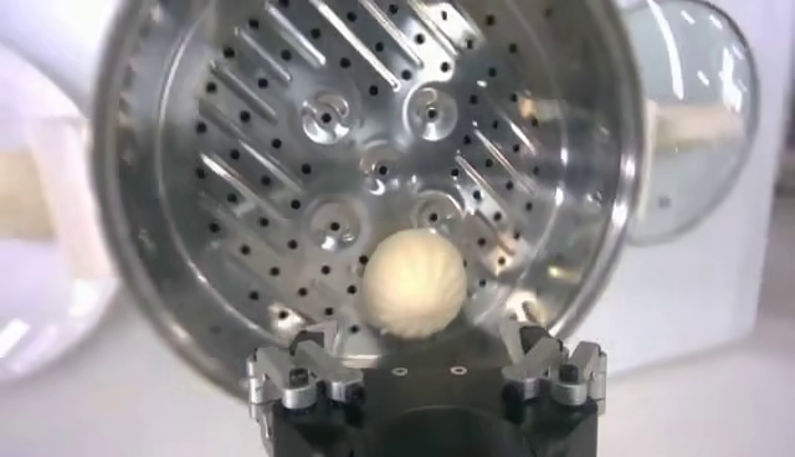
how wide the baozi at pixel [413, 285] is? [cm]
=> 7.0 centimeters
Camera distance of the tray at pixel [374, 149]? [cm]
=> 28.0 centimeters
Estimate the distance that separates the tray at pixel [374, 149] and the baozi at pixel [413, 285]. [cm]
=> 9.7 centimeters
